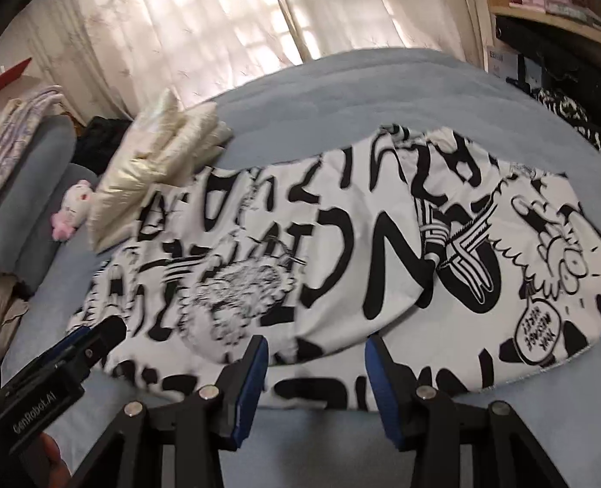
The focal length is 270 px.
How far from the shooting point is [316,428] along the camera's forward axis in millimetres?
143

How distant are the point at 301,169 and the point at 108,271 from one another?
296 millimetres

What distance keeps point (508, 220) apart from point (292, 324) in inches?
8.12

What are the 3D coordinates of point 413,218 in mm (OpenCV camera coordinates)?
(88, -21, 194)

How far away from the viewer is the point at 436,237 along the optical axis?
0.185 metres

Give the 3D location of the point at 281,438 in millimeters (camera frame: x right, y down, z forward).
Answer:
(-15, 130, 144)

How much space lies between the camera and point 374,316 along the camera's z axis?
0.169 metres

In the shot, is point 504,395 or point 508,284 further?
point 508,284

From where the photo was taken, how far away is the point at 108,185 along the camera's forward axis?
37.0 centimetres

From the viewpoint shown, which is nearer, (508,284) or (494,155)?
(508,284)

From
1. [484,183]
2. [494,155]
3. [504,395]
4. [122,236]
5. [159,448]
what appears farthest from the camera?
[122,236]

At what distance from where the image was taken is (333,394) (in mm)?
149

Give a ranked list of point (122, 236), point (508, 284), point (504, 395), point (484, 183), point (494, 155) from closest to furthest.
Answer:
point (504, 395) < point (508, 284) < point (484, 183) < point (494, 155) < point (122, 236)

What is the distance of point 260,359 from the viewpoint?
0.321 ft

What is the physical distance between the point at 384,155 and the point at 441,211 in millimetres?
89

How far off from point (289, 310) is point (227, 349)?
5.5 cm

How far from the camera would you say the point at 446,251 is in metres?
0.195

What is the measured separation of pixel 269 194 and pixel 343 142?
15.6 centimetres

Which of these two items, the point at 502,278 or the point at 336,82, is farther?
the point at 336,82

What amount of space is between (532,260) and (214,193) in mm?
350

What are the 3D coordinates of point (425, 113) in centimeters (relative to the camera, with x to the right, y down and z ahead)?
(21.3, -23.7, 39.0)

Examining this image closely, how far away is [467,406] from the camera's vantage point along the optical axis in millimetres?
60

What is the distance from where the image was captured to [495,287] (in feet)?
0.511
